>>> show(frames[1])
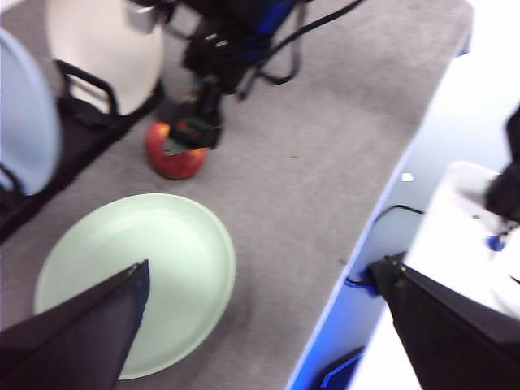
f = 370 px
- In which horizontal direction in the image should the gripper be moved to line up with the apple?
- Left
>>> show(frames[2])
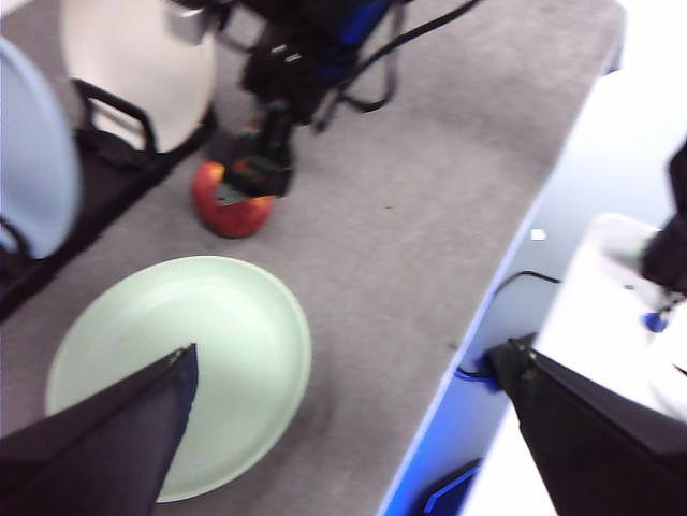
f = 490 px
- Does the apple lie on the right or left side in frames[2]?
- Left
